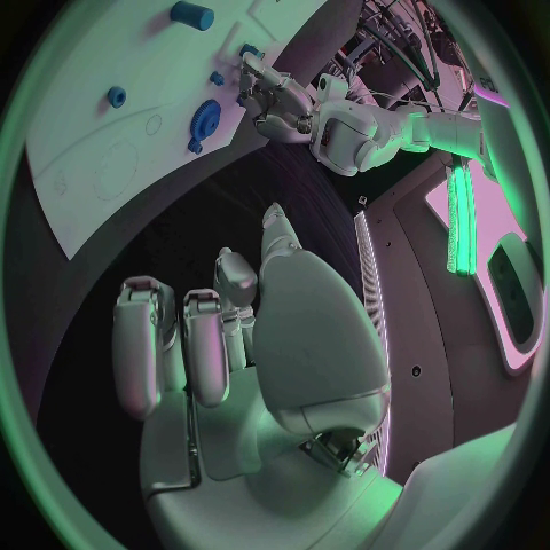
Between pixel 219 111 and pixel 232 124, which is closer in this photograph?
pixel 219 111

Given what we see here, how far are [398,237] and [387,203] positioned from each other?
2.589 ft

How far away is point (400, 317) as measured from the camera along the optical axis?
1.208 metres

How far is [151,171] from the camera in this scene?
0.173 m

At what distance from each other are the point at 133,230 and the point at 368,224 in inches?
114.19

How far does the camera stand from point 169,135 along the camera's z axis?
6.22 inches

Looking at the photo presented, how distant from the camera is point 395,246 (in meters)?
1.634

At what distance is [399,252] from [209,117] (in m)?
2.214

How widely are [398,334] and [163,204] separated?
5.939 ft

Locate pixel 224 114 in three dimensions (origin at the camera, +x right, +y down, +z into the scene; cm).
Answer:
(-9.1, -25.2, 23.3)

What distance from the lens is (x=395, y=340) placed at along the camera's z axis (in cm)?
114.0

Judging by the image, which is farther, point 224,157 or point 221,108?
point 224,157

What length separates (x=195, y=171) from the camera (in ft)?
1.072

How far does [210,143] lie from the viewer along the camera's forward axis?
27.5 cm

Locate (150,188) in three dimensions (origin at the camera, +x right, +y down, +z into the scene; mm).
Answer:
(-218, -125, 215)

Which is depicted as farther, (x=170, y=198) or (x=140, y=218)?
(x=170, y=198)

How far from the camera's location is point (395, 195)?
6.635 ft

